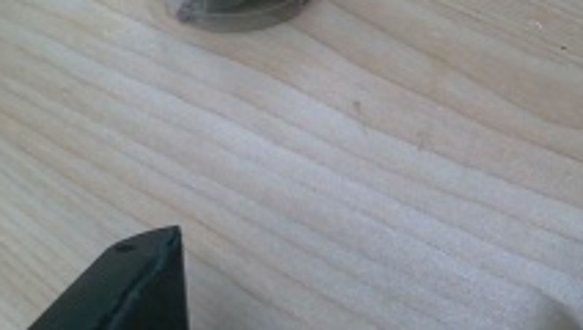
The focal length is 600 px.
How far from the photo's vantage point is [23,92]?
0.142 meters

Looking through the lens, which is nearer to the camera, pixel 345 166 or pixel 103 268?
pixel 103 268

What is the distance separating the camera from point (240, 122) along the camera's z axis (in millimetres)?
133

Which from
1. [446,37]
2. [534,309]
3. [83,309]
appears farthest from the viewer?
[446,37]

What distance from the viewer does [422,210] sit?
0.384 feet

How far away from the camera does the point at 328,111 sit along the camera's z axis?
0.437 ft

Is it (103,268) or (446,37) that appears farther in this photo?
(446,37)

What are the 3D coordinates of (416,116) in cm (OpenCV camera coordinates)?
(2.8, -1.0, 13.1)

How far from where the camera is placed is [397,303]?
4.17 inches

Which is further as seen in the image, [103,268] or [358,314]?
[358,314]

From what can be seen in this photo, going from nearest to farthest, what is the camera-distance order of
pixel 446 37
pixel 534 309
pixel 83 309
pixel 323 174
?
pixel 83 309 → pixel 534 309 → pixel 323 174 → pixel 446 37

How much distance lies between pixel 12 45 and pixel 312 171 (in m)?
0.081

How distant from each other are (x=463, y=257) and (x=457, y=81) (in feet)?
0.147

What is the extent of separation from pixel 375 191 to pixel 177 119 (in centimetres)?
4.7

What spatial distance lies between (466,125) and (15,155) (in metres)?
0.096

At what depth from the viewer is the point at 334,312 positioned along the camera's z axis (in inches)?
4.17

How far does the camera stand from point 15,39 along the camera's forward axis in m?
0.152

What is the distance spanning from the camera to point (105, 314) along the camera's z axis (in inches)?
2.60

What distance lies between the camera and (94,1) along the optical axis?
0.520 ft

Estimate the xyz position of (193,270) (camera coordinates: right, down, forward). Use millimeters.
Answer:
(-18, 20, 113)

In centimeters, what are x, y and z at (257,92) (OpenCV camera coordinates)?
(-0.7, -1.6, 13.8)

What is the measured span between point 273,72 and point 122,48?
1.47 inches
